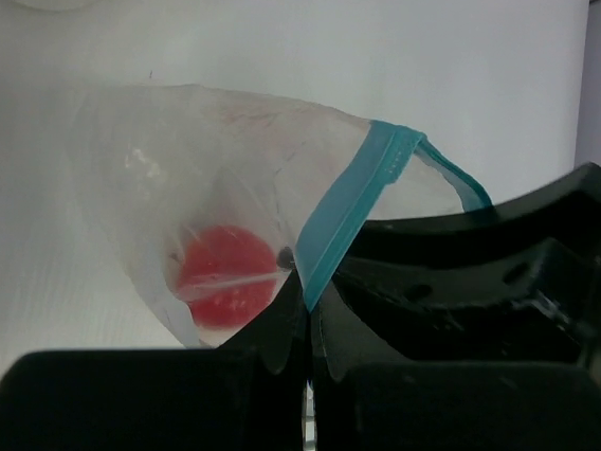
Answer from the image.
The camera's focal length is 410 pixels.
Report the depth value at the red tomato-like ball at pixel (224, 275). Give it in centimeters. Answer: I'd estimate 30.4 centimeters.
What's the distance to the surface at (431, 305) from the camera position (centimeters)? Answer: That's 11.4 centimeters.
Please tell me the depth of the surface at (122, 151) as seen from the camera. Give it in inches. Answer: Close to 12.6 inches.
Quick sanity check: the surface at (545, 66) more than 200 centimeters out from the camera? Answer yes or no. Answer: no
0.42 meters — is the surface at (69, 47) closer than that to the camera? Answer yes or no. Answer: yes
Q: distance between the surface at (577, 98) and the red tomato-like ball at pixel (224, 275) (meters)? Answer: Best guess: 0.768 meters.
